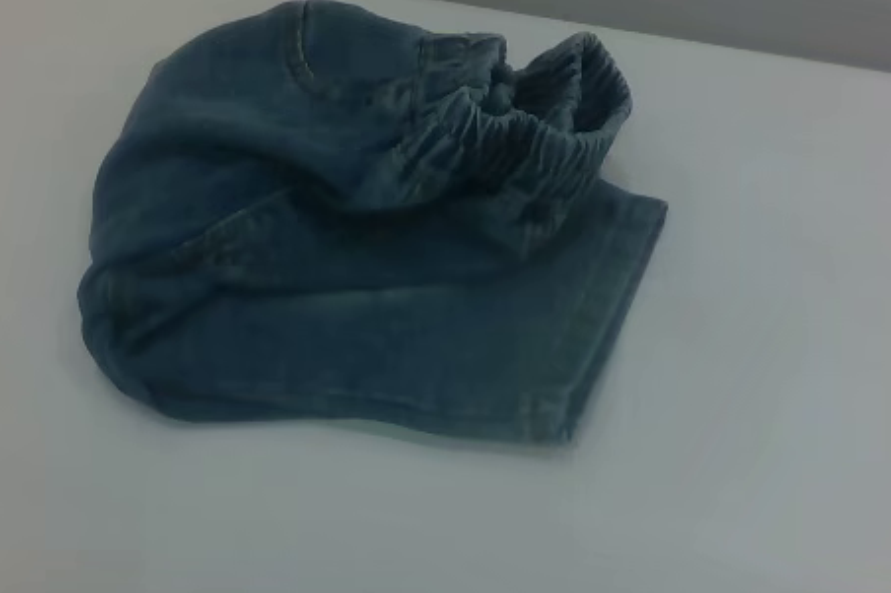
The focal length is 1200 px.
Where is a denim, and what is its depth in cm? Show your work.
Pixel: (355, 219)
Endpoints: (96, 190), (647, 260)
Span in pixels = √((647 − 96)² + (260 − 190)²) = 555 px
Actual span ≈ 28.3 cm
Depth = focal length × actual span / span in pixels = 1200 × 28.3 / 555 = 61.2 cm
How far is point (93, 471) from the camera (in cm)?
53.7
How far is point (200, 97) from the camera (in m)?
0.631
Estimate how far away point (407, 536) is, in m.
0.513
